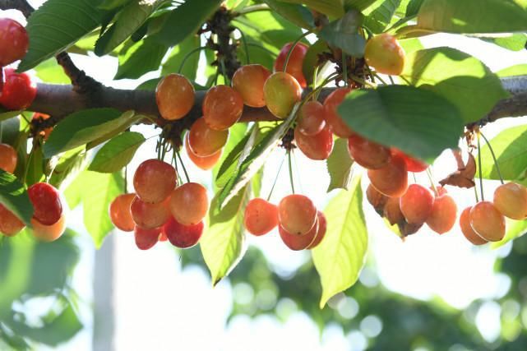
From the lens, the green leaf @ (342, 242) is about 0.666 meters away.
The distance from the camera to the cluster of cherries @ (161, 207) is 0.594 meters.
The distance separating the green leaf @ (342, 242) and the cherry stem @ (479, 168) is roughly 0.095 meters.
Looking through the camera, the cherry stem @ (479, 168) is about 0.616 meters away.
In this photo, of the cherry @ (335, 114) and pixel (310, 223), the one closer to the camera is the cherry @ (335, 114).
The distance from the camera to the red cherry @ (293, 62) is 0.602 meters.
